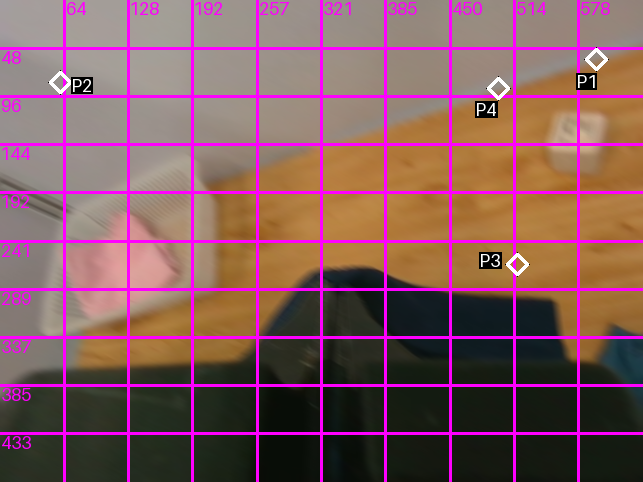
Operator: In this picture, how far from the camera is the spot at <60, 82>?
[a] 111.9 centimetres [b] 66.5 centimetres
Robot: b
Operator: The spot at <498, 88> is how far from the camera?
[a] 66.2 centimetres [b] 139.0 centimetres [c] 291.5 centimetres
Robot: a
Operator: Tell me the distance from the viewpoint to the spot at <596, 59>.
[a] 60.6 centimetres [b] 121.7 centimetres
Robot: a
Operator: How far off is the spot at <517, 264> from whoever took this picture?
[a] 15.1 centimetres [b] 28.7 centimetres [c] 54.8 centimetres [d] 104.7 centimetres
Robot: c
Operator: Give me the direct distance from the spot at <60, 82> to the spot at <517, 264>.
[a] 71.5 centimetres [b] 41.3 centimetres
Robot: a
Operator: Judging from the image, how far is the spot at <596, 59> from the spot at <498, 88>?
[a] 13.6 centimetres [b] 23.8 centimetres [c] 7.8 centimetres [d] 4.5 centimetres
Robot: a
